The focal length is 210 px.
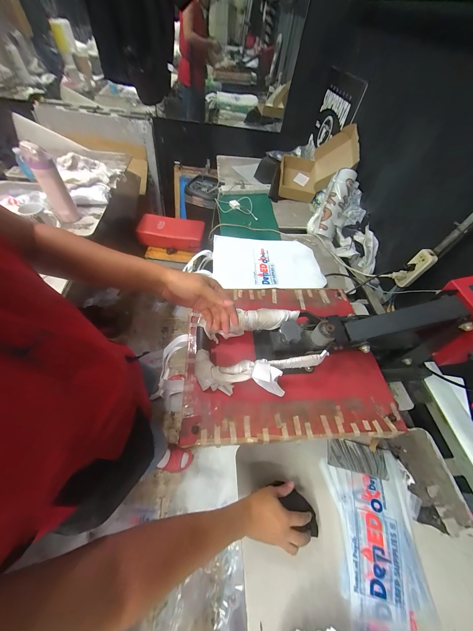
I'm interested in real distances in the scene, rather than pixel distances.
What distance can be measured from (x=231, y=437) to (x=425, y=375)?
60.9 cm

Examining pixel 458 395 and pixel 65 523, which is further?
pixel 458 395

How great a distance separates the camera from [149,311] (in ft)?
5.33

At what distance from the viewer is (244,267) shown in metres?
0.91

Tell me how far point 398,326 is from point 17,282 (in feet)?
2.03

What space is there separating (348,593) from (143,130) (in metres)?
2.27

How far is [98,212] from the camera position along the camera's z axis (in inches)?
39.52

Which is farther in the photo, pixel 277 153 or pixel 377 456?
pixel 277 153

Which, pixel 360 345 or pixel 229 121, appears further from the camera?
pixel 229 121

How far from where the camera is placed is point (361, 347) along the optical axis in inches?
18.11

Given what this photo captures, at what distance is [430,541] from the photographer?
1.565 ft

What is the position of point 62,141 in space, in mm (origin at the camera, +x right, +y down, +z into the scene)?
(-1018, -1020, 1250)

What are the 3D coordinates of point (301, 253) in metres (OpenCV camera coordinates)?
(0.296, -0.282, 0.969)

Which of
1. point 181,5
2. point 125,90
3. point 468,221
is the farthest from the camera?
point 125,90

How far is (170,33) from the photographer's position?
119.7 centimetres

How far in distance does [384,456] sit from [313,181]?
4.862 feet

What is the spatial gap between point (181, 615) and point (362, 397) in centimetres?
106.4

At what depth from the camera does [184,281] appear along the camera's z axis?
35.4 cm

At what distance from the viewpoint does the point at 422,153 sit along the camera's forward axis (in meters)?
1.08

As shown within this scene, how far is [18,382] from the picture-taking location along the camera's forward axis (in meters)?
0.20

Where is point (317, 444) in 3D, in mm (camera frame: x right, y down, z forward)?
(214, 339, 561)

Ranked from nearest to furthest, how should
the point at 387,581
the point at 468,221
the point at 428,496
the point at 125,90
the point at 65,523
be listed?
the point at 65,523 → the point at 387,581 → the point at 428,496 → the point at 468,221 → the point at 125,90

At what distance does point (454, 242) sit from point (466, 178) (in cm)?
81.9
